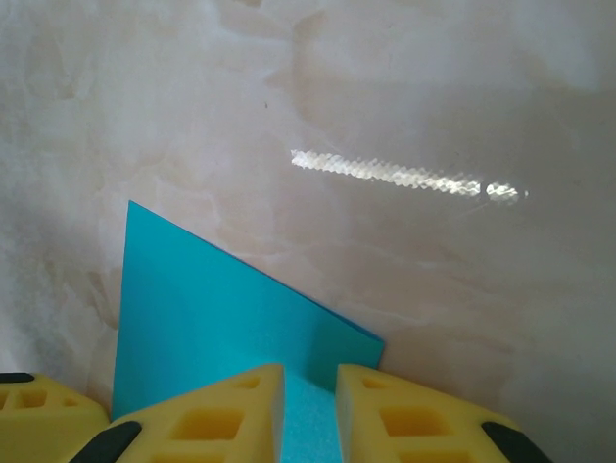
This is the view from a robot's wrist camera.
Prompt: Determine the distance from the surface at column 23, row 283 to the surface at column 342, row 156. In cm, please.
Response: About 18.2 cm.

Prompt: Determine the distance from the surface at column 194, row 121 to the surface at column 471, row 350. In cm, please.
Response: About 9.0 cm.

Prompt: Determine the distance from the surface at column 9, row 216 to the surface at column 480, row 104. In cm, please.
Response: About 20.6 cm.

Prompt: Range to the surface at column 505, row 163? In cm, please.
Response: About 6.8 cm.

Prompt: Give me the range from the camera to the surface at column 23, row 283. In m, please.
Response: About 0.185 m.

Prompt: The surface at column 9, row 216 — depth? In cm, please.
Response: About 18.1 cm.

